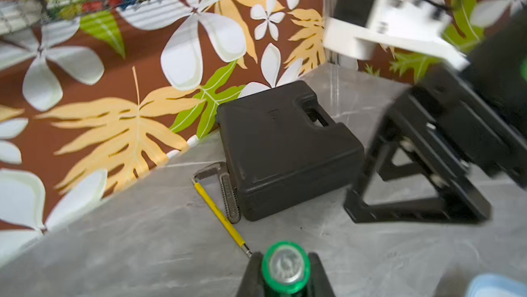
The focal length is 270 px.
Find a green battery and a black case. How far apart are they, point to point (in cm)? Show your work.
Green battery: at (285, 261), depth ≈ 7.8 cm
Black case: at (294, 154), depth ≈ 38.9 cm
Difference across the image ≈ 2.0 cm
Depth difference = 38.9 - 7.8 = 31.1 cm
Total distance = sqrt(difference across the image^2 + depth difference^2) = sqrt(2.0^2 + 31.1^2) = 31.2 cm
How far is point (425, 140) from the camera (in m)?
0.131
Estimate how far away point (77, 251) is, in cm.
38.5
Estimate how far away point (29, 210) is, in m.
0.417
